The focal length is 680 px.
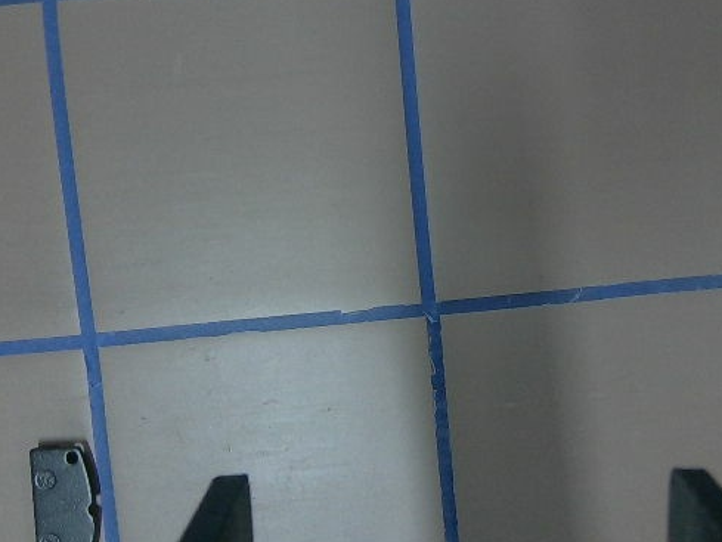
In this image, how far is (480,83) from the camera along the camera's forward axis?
1.527 ft

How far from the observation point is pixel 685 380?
0.480 m

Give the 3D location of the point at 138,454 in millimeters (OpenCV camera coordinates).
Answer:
(-157, 129, 502)

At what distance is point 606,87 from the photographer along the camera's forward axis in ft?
1.515

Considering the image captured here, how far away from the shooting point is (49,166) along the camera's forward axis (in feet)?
1.587

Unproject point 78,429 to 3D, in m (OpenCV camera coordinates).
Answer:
(-0.198, 0.111, 0.501)

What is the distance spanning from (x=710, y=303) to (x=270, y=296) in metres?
0.311

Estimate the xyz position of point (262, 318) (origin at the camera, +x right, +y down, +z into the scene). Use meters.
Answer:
(-0.069, 0.033, 0.489)

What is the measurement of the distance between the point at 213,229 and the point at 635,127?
303mm

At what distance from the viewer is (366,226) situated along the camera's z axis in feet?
1.571

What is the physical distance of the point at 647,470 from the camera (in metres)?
0.487

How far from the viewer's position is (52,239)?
48.9 centimetres

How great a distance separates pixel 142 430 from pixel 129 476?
1.36 inches

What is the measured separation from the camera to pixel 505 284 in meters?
0.479

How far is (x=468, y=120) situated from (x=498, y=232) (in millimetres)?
81

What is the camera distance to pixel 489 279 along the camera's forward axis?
1.571 feet

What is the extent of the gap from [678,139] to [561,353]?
0.171 metres

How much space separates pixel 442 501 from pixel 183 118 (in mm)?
325
